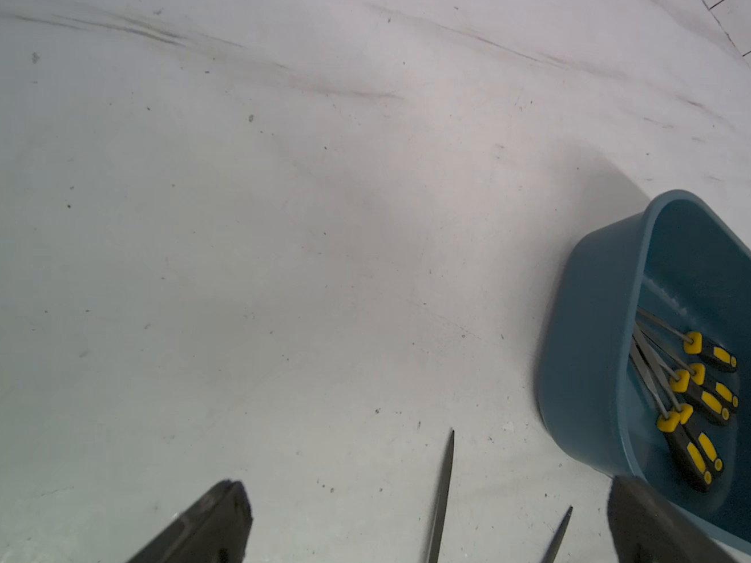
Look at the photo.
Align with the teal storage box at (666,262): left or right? right
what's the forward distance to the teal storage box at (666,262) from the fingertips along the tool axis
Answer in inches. 7.5 in
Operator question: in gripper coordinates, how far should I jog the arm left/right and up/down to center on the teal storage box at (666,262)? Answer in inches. right: 7.2 in; down: 1.1 in
